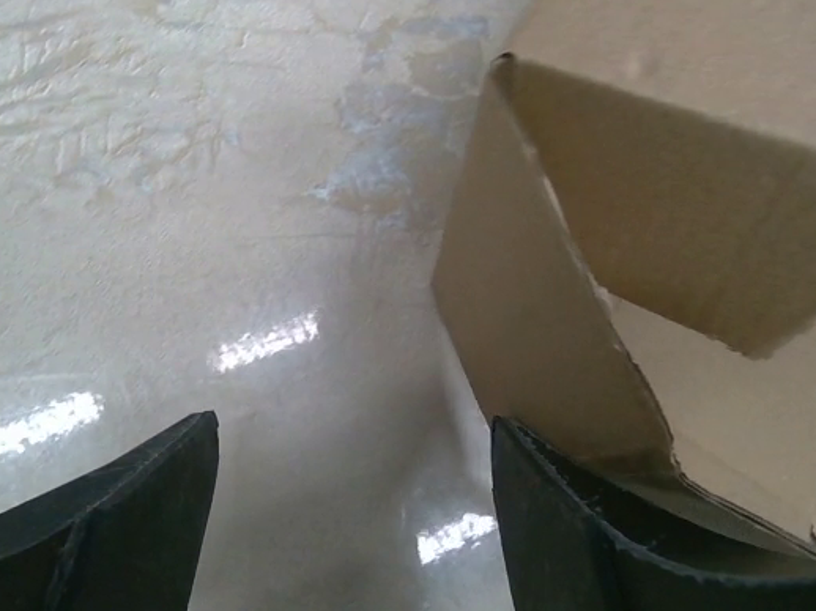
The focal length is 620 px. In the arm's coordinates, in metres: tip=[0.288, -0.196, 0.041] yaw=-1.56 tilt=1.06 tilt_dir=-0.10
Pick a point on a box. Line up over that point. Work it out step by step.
Box: at (657, 288)
Where the gripper would land: (334, 435)
Gap right in the image: about 0.048 m
Gap up in the image: about 0.023 m
Image right, in the arm's axes = (cos(yaw), sin(yaw)) = (cos(-1.56), sin(-1.56)) = (0.011, -1.000)
Image up, in the arm's axes = (-sin(yaw), cos(yaw)) = (1.000, 0.011)
Move = gap right * image right + gap up * image up = 0.048 * (0.011, -1.000) + 0.023 * (1.000, 0.011) = (0.024, -0.048) m
Target = tip + move = (0.288, -0.196) + (0.024, -0.048) = (0.312, -0.244) m
Distance to move = sqrt(0.024^2 + (-0.048)^2) = 0.054 m
Already lined up (within 0.02 m)? 0.054 >= 0.02, so no
